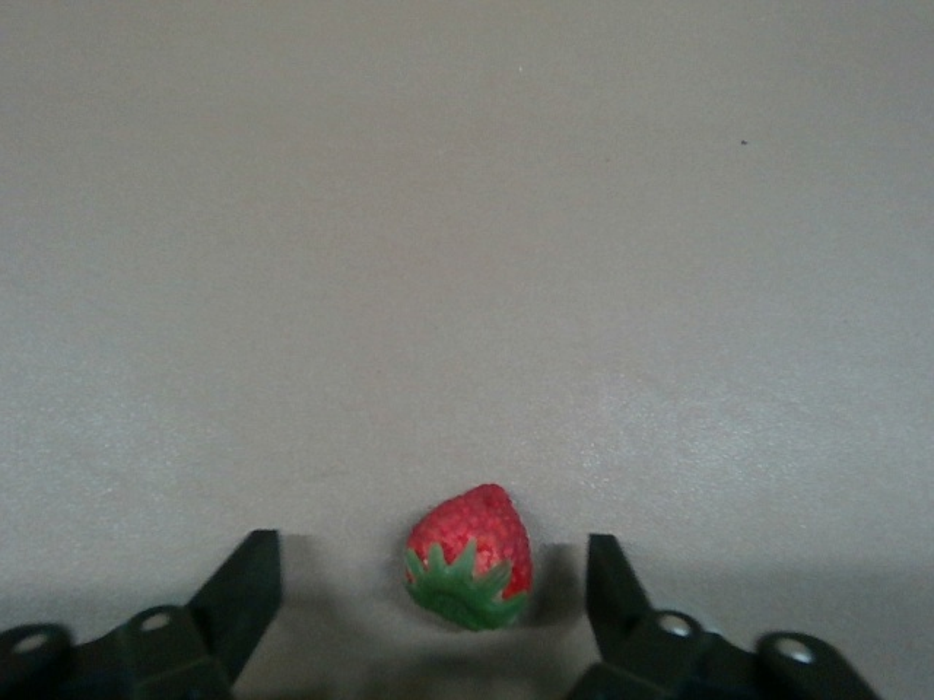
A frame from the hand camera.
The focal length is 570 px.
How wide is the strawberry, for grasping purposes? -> 0.032m
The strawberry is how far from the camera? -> 0.129m
